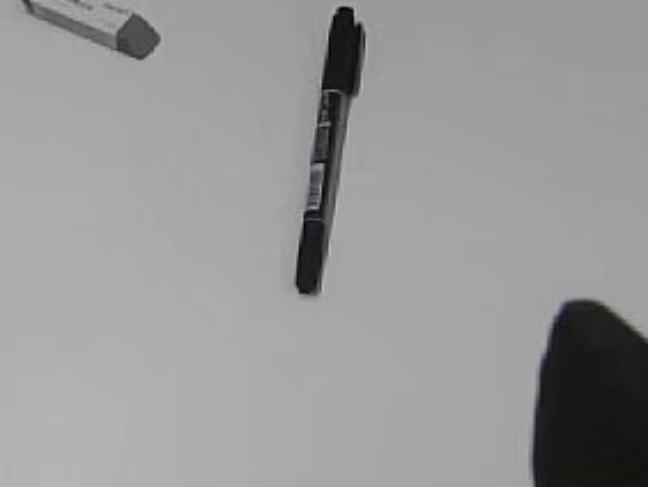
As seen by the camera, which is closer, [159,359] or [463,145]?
[159,359]

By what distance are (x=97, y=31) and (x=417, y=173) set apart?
147mm

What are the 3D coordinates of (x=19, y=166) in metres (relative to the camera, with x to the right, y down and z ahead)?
(-0.119, -0.030, 0.434)

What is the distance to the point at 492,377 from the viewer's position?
386mm

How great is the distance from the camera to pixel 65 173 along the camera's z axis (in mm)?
432

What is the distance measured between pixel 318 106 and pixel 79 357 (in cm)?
14.0

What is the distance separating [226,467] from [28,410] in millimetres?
70

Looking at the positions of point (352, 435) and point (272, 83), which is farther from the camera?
point (272, 83)

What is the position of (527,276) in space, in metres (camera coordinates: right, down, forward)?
(0.073, 0.012, 0.409)

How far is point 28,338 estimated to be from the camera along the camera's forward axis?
39.3 cm

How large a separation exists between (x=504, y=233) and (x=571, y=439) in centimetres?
31.0

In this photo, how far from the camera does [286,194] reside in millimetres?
428

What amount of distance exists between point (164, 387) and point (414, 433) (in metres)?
0.085

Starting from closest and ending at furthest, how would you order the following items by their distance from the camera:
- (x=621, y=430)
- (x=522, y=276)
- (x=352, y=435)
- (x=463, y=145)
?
(x=621, y=430), (x=352, y=435), (x=522, y=276), (x=463, y=145)

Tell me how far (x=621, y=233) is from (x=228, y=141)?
153mm

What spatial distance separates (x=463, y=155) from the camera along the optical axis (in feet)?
1.439

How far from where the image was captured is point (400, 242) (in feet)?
1.365

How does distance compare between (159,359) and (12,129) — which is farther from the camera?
(12,129)

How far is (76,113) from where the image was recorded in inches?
17.67

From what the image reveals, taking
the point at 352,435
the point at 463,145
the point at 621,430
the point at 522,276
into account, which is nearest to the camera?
the point at 621,430

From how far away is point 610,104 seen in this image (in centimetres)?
45.4

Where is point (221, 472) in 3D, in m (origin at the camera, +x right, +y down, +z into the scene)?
(-0.033, 0.073, 0.367)

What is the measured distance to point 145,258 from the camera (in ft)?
1.350
